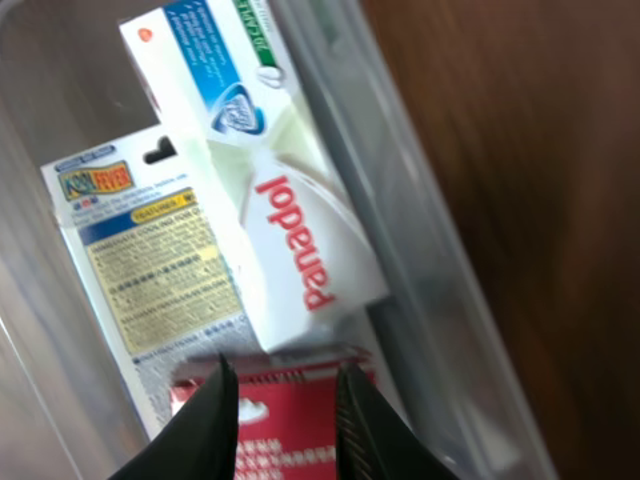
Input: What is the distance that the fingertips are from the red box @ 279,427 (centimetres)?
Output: 5.1
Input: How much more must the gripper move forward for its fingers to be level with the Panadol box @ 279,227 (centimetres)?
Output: 6.3
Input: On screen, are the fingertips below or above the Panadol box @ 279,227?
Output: below
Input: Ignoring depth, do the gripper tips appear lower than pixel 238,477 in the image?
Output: no
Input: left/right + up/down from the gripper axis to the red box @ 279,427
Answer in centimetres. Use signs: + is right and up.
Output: -0.2, -4.2
